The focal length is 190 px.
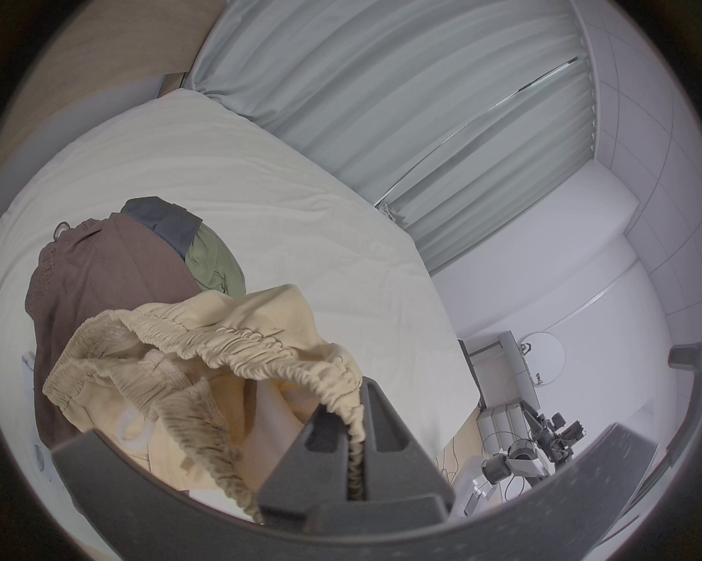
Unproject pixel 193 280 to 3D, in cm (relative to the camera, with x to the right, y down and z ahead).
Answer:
(-24.3, -0.1, 24.1)

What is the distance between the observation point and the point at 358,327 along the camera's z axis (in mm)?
516

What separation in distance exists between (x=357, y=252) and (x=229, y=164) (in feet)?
1.782

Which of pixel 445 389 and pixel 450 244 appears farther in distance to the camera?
pixel 450 244

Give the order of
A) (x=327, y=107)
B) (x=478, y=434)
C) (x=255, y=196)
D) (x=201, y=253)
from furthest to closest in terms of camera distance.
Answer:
1. (x=478, y=434)
2. (x=327, y=107)
3. (x=255, y=196)
4. (x=201, y=253)

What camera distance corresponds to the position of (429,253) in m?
1.958

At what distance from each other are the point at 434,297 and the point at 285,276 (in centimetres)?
112.8

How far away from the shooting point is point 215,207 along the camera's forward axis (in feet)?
1.183

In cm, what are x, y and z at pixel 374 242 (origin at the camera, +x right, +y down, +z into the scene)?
(12.0, -19.6, 94.5)

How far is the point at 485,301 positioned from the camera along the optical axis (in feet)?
6.370

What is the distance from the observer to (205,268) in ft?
0.853

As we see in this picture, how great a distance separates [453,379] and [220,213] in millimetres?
1105

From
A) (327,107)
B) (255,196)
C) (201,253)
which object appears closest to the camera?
(201,253)

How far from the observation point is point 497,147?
0.988 metres

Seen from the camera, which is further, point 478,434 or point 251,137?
point 478,434

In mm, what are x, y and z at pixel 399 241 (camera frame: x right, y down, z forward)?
(346, -287, 1325)

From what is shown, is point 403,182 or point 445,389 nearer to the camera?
point 445,389

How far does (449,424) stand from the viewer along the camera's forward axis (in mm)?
576

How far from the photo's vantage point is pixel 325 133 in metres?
0.909

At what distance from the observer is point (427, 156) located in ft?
3.564

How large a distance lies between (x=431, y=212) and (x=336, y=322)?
59.60 inches

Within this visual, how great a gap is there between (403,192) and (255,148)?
1.068 meters

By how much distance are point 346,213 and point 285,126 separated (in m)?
0.618
